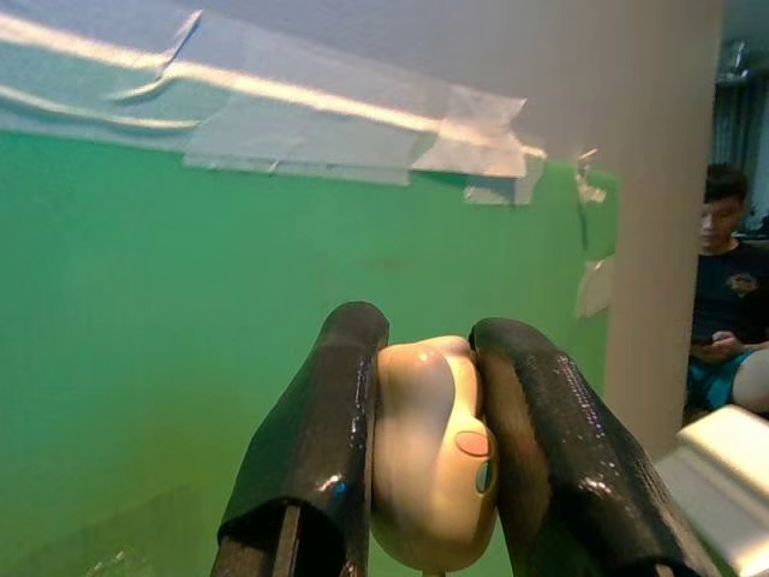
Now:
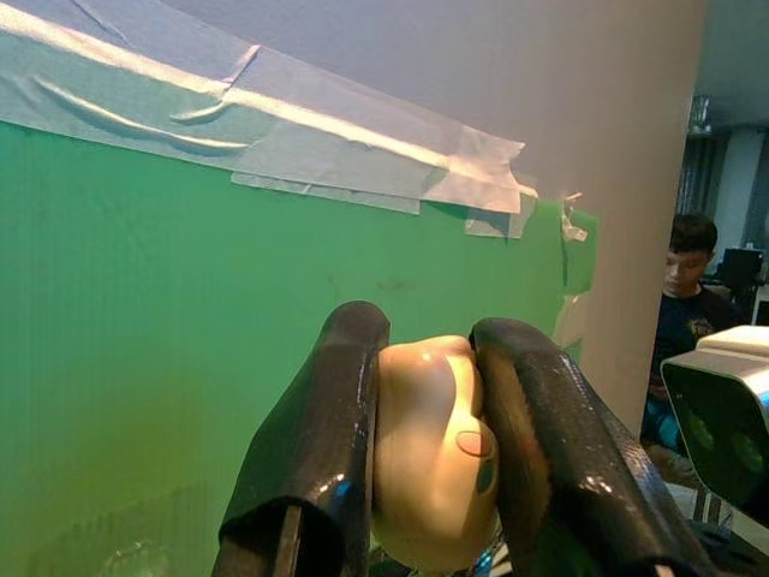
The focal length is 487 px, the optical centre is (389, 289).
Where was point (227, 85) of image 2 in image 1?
[168, 59]
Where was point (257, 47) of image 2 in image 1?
[199, 13]
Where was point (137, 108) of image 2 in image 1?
[61, 91]
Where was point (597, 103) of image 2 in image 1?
[608, 51]
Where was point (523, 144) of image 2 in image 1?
[524, 101]
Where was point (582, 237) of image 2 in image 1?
[600, 197]
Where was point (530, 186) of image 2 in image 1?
[536, 147]
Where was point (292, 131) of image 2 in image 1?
[250, 104]
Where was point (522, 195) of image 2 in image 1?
[527, 157]
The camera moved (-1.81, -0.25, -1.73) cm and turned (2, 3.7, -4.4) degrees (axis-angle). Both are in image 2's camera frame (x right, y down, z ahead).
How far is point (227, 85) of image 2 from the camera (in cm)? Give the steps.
In image 1: (168, 59)
Lens distortion: small
Corrected for the turn = (168, 59) rotated by (-2, -3.7, 4.4) degrees = (151, 55)
Disparity in x = 151 - 227 = -76 px
Pixels from centre = 151 - 389 = -238 px
Depth = (focal length * move right - pixels from centre * move ahead) / disparity = (487 * (-1.81) - (-238) * (-1.73)) / (-76) = (-881.47 - 411.74) / (-76) = -1293.21 / (-76) = 17.0 cm
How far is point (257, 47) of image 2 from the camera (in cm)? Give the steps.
In image 1: (199, 13)
Lens distortion: small
Corrected for the turn = (199, 13) rotated by (-2, -3.7, 4.4) degrees = (188, 13)
Disparity in x = 188 - 257 = -69 px
Pixels from centre = 188 - 389 = -201 px
Depth = (focal length * move right - pixels from centre * move ahead) / disparity = (487 * (-1.81) - (-201) * (-1.73)) / (-69) = (-881.47 - 347.73) / (-69) = -1229.2 / (-69) = 17.8 cm
